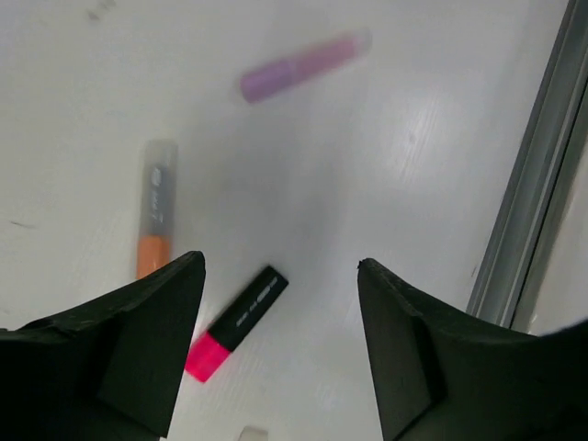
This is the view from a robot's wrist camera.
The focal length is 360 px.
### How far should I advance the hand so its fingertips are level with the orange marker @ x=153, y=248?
Approx. 7.5 centimeters.

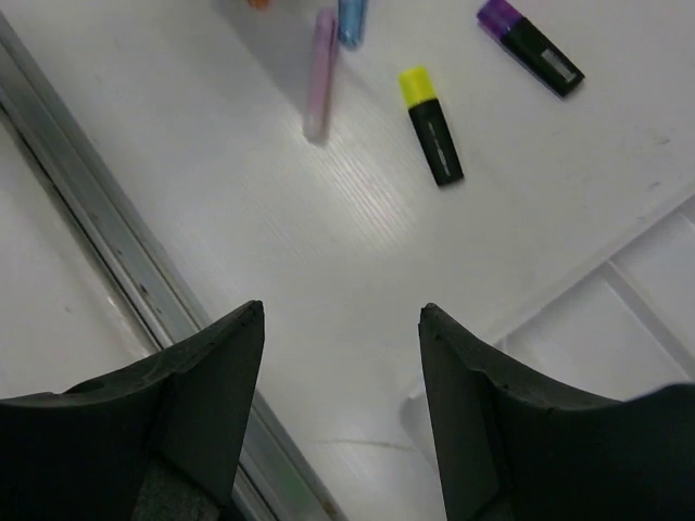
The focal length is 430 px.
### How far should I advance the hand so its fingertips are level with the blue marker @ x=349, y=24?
Approx. 32.9 centimeters.

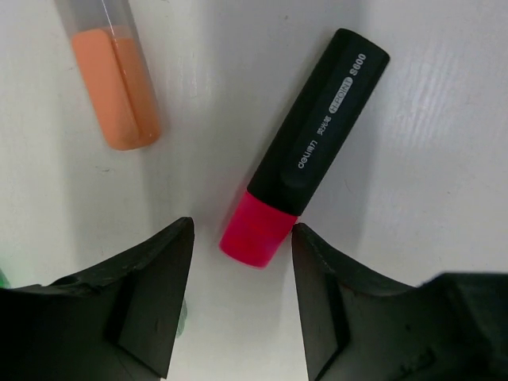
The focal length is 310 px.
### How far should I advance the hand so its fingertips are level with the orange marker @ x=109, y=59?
Approx. 2.8 centimeters.

